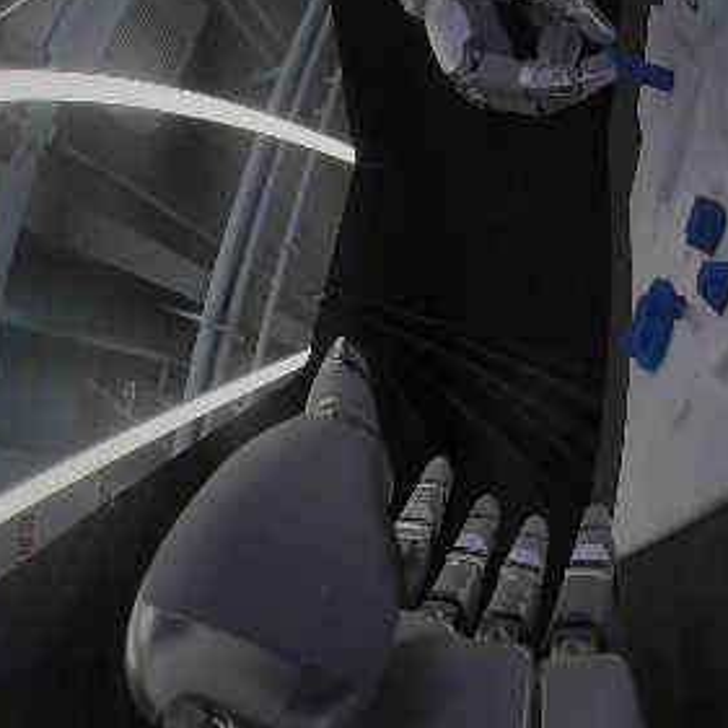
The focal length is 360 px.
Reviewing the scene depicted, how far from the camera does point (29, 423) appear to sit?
1.553 m

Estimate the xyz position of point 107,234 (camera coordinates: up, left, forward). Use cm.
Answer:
(66.1, 153.4, 173.3)

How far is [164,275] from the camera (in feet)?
6.939

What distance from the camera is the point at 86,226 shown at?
1.615 meters

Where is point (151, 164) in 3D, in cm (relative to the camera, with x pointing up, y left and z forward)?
(104.5, 132.7, 186.2)

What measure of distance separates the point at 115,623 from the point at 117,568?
0.447 ft

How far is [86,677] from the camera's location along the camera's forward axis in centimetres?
44.1

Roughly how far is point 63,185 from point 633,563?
2.434m

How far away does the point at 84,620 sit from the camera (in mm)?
529

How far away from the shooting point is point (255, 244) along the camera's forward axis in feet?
7.182

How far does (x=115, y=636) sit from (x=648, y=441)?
0.887 metres

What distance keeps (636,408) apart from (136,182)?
246.1cm

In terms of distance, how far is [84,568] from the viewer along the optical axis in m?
0.628

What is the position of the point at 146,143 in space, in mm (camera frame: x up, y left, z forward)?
(1136, 1337, 1795)

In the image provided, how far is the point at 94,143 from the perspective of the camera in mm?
1531

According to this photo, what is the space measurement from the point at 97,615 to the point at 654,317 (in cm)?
97.7

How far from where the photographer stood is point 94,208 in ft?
5.361
